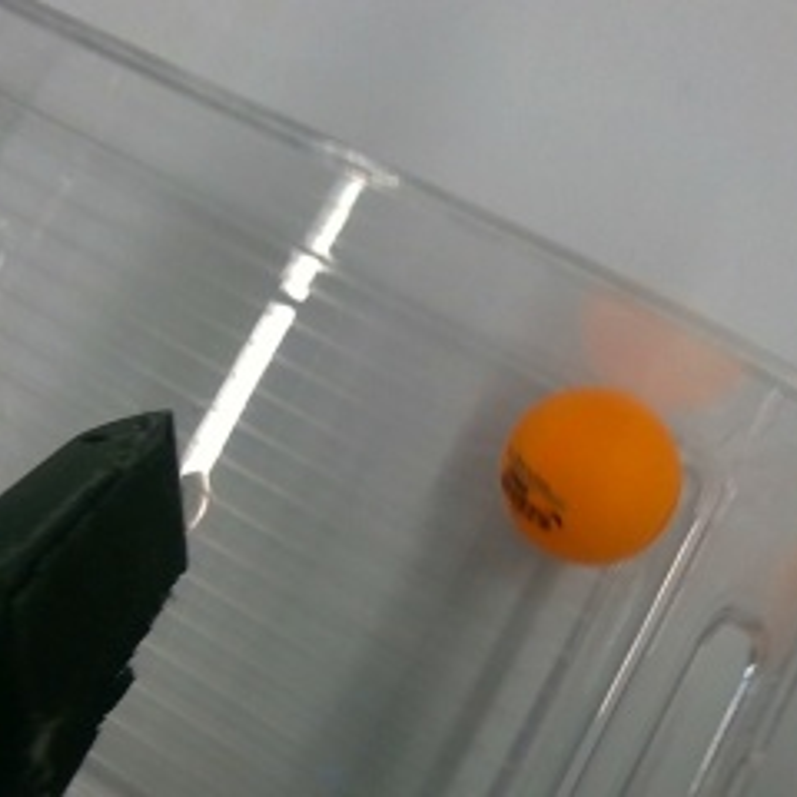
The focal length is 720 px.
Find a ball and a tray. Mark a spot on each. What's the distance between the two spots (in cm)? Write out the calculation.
Ball: at (592, 476), depth: about 15.0 cm
Tray: at (61, 300), depth: about 20.7 cm
Gap across the image: about 14.8 cm
Depth gap = 20.7 - 15.0 = 5.7 cm
Straight-line distance = sqrt(gap across the image^2 + depth gap^2) = sqrt(14.8^2 + 5.7^2) = 15.9 cm
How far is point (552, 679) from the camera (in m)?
0.187
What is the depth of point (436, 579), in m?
0.191
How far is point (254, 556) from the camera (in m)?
0.195
